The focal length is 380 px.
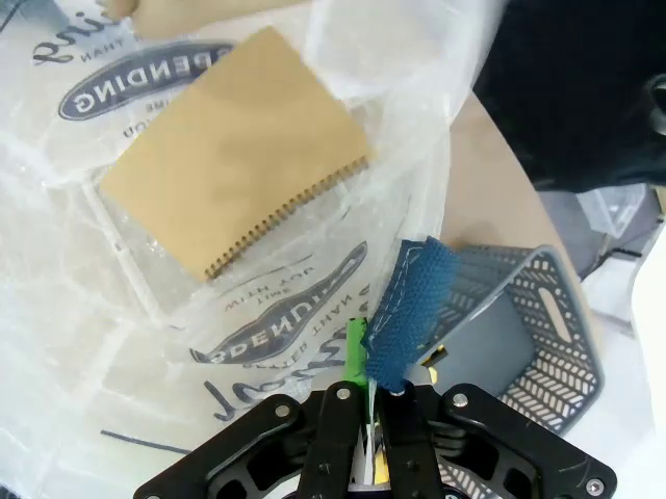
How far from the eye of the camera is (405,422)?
0.091 m

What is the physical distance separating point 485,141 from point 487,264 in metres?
0.164

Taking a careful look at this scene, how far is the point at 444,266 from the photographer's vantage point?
0.087 m

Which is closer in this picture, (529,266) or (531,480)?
(531,480)

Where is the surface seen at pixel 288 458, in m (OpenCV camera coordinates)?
(-0.013, 0.058, 0.098)

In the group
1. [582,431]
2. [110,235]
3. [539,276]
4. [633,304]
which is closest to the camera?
[110,235]

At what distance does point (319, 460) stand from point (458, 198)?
0.371 metres

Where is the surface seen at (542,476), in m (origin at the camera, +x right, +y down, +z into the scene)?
(0.047, 0.049, 0.065)

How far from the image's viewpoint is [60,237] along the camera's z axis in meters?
0.241

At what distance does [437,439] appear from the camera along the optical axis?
9.6 cm

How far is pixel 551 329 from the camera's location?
1.273 ft

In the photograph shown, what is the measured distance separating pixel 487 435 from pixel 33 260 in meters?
0.308

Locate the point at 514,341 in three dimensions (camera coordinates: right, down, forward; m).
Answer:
(0.236, 0.108, 0.447)

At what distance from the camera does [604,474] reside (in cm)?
5.9

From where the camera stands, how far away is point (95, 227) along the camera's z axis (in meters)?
0.260

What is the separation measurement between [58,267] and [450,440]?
11.52 inches

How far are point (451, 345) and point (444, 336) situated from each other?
0.173 meters

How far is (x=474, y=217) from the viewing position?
1.343ft

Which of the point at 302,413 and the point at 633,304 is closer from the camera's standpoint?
the point at 302,413

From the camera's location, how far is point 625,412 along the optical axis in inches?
23.76

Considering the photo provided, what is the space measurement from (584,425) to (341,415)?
81.6 cm

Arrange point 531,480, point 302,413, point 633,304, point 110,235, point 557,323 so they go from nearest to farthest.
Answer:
point 531,480 < point 302,413 < point 110,235 < point 557,323 < point 633,304
